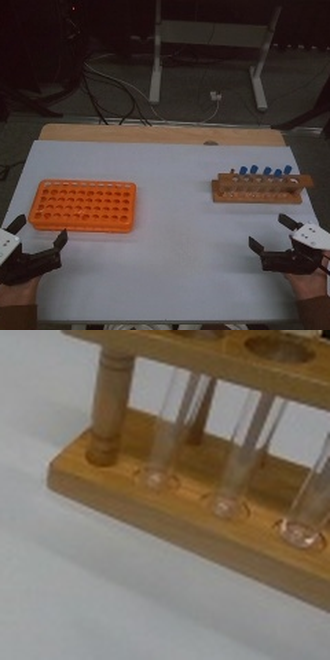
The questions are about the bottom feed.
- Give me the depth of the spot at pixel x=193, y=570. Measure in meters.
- It's 0.248 meters away.
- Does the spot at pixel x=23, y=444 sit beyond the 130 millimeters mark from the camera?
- yes
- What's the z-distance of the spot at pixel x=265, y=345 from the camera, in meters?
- About 0.222 meters.
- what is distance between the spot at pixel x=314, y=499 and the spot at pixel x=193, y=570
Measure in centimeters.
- Just about 5.2 centimeters.
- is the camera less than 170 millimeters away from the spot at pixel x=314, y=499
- no
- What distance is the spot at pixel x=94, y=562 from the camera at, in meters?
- It's about 0.241 meters away.
